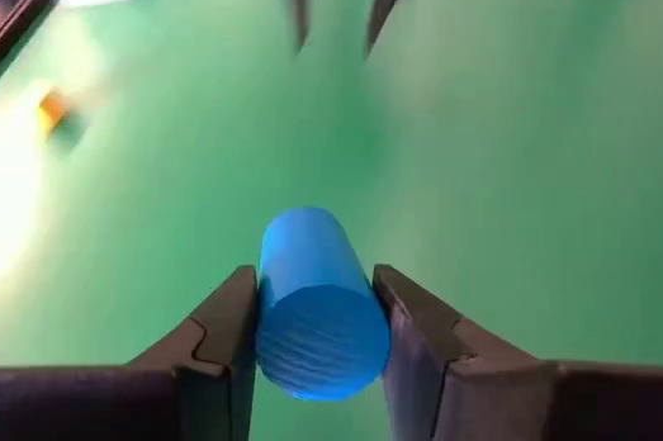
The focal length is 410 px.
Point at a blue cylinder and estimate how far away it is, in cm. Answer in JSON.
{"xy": [325, 333], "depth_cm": 8.5}
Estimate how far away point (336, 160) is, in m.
0.329
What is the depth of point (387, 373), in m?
0.087
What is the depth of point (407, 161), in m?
0.315
